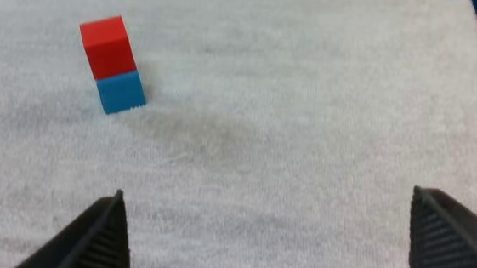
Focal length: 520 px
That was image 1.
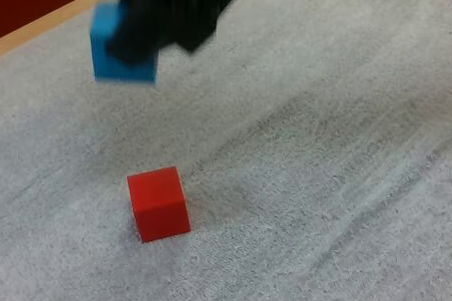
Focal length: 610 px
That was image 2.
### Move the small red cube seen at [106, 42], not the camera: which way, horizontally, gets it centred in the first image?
Right

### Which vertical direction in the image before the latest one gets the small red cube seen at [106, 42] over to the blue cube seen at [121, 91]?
Down

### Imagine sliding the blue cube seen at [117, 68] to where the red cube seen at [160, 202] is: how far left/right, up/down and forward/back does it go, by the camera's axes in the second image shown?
1.5 cm to the right / 9.0 cm down / 6.1 cm forward

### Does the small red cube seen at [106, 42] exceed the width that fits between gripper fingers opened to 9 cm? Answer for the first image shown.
No

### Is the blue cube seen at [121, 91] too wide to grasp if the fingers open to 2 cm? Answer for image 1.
Yes

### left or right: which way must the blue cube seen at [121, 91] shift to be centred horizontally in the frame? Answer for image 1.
Right

